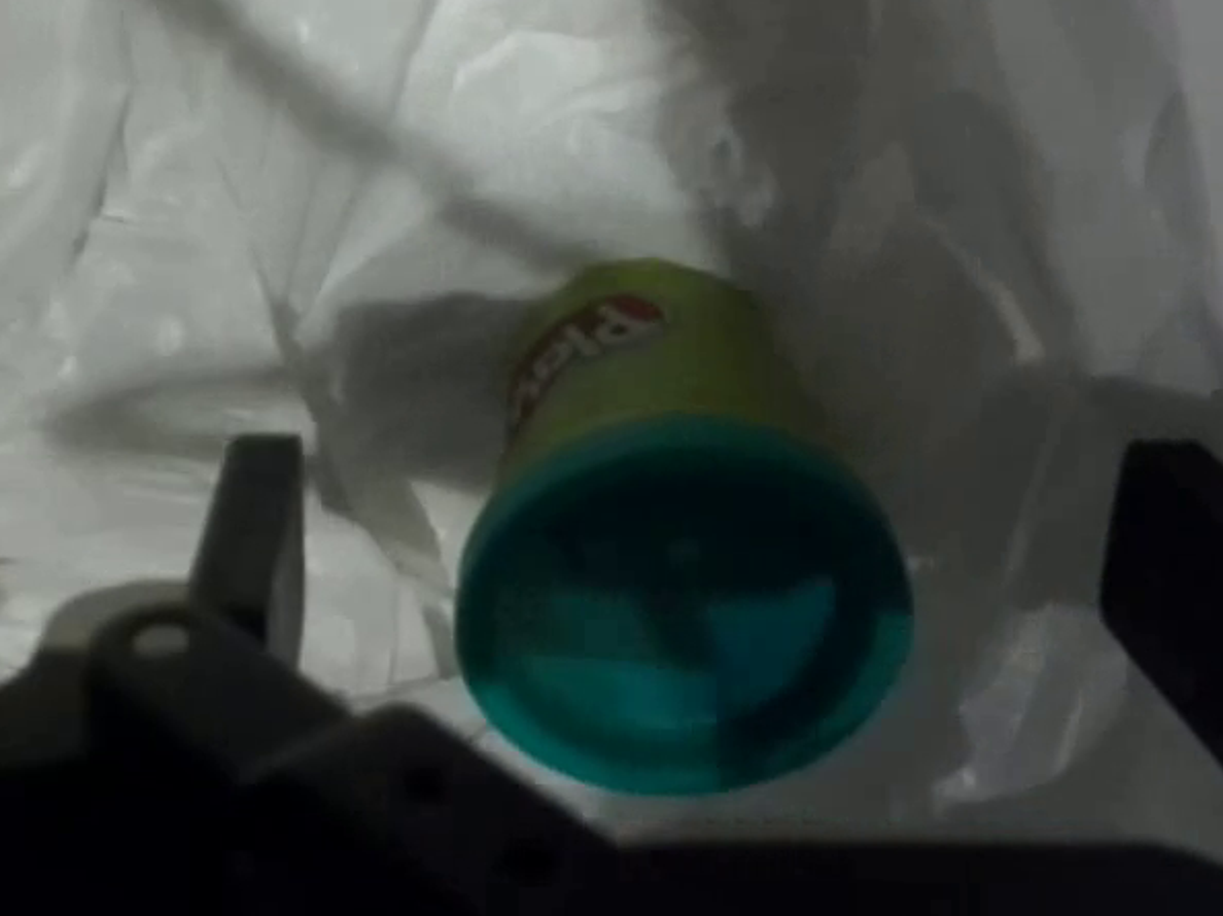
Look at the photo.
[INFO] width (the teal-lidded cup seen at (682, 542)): 1.9in.
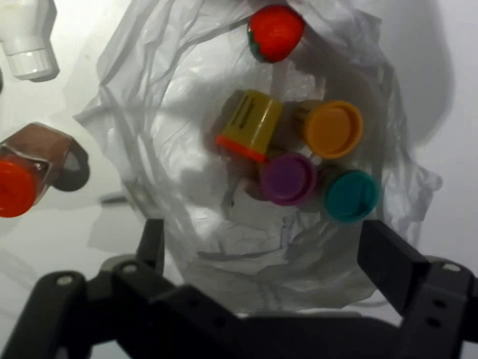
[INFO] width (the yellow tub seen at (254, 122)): 1.7in.
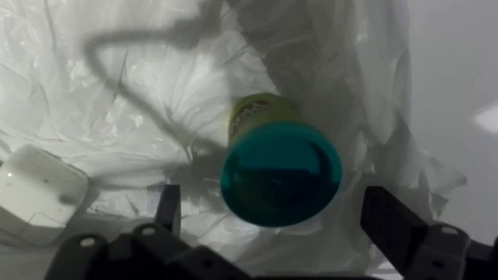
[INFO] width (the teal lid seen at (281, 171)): 2.0in.
